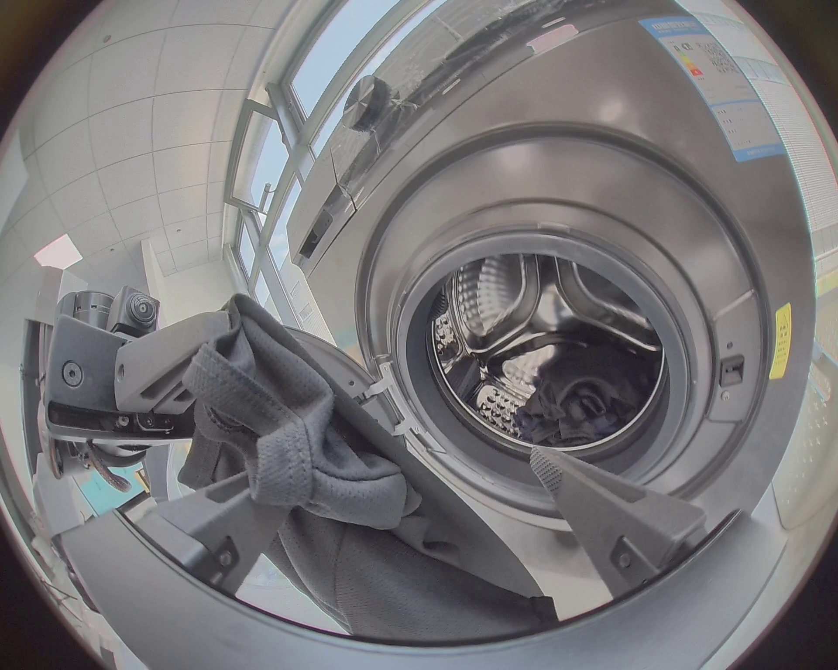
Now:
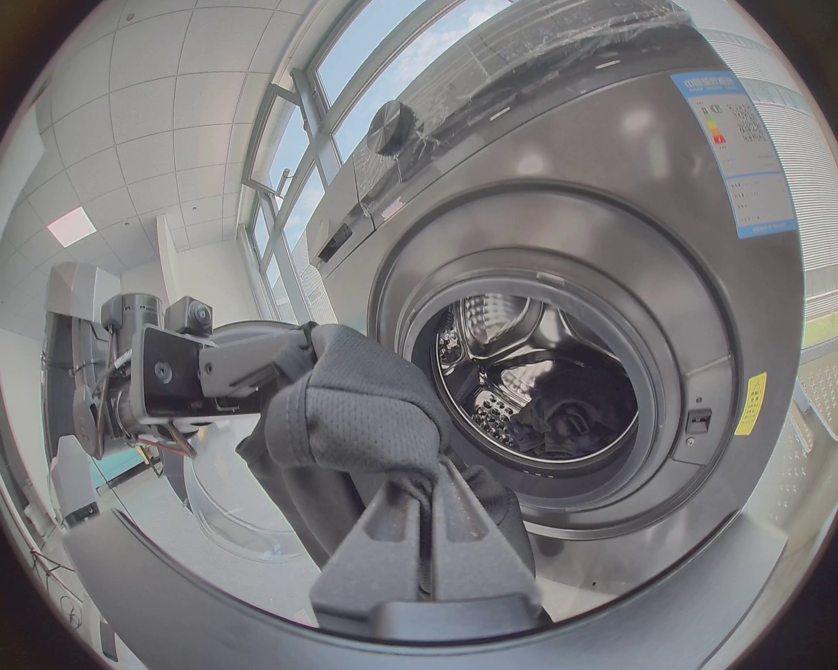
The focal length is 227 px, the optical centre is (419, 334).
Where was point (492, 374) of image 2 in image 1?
[493, 367]
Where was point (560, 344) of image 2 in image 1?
[560, 326]
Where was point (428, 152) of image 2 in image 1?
[406, 118]
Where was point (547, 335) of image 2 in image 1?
[546, 318]
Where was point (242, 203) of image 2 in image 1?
[225, 222]
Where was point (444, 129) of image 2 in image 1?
[420, 92]
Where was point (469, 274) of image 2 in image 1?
[462, 238]
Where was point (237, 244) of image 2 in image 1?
[224, 265]
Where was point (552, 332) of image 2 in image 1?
[551, 315]
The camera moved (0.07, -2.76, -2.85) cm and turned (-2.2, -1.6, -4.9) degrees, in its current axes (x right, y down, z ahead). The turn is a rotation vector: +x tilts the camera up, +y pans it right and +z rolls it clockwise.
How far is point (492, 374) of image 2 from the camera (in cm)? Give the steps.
Same point in image 1: (493, 367)
Lens distortion: small
Without the rotation = (493, 367) rotated by (2.2, 1.6, 4.9) degrees = (497, 365)
Parallax in y = 365 - 374 = -9 px, too small to triangulate
Estimated depth ≈ 59.8 cm
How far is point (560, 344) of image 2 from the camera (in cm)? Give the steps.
Same point in image 1: (560, 326)
Lens distortion: too large to triangulate
Estimated depth ≈ 43.0 cm
